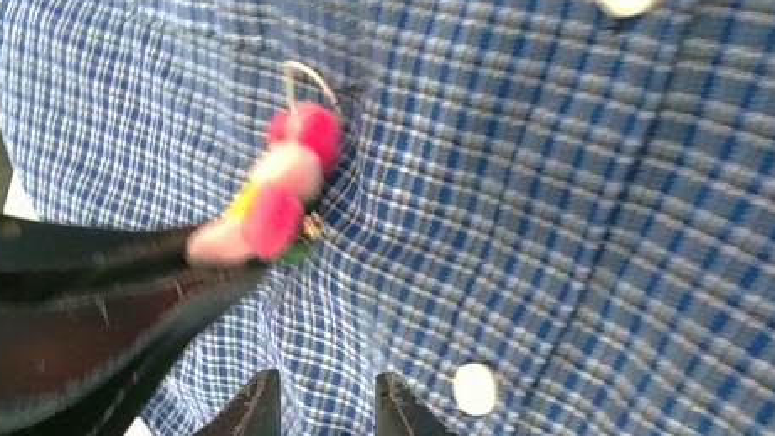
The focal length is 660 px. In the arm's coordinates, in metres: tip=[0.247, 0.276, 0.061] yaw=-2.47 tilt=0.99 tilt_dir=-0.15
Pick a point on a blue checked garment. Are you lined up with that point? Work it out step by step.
Blue checked garment: at (590, 204)
Spot straight below the gripper: (435, 348)
Error right in the image: about 0.041 m
Error up in the image: about 0.040 m
Image right, in the arm's axes = (cos(yaw), sin(yaw)) = (cos(-2.47), sin(-2.47)) = (-0.783, -0.622)
Image up, in the arm's axes = (-sin(yaw), cos(yaw)) = (0.622, -0.783)
Move = error right * image right + error up * image up = 0.041 * (-0.783, -0.622) + 0.040 * (0.622, -0.783) = (-0.007, -0.057) m
Target = tip + move = (0.247, 0.276) + (-0.007, -0.057) = (0.240, 0.219) m
Length of the move = sqrt((-0.007)^2 + (-0.057)^2) = 0.057 m
Lined up (within 0.02 m)? 0.057 >= 0.02, so no
